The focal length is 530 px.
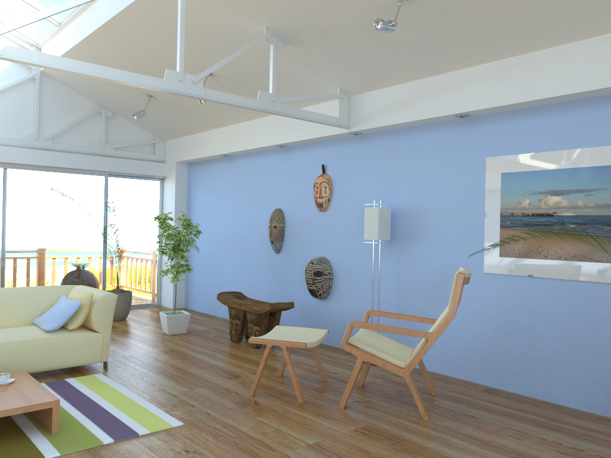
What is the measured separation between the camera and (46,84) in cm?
709

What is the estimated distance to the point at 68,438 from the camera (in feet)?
9.91

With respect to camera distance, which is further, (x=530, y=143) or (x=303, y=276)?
(x=303, y=276)

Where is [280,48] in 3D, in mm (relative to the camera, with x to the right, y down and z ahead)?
(-221, -1575, 4617)

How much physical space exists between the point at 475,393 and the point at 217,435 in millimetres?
2044

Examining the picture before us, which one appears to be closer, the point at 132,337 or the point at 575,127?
the point at 575,127

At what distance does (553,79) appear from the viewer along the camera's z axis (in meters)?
3.71

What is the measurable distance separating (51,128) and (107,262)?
6.57ft

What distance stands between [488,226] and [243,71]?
2.86 m

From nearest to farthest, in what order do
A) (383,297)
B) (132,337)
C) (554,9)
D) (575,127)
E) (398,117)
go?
1. (554,9)
2. (575,127)
3. (398,117)
4. (383,297)
5. (132,337)

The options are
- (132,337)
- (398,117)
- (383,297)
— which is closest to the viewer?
(398,117)

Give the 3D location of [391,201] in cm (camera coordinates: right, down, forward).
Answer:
(82, -26, 504)

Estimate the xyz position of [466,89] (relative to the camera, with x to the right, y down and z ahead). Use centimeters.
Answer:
(129, -112, 423)

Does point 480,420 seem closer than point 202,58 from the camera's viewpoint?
Yes

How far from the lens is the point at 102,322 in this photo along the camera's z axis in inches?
177

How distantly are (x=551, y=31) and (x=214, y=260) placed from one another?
16.9 ft

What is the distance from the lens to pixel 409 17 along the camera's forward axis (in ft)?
12.7

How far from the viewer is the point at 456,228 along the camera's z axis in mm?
4509

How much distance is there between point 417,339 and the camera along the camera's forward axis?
15.7ft

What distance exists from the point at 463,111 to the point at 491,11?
2.81 ft

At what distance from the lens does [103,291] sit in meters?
4.62

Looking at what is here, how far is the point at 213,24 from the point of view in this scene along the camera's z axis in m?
4.73

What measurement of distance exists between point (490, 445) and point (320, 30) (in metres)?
3.29
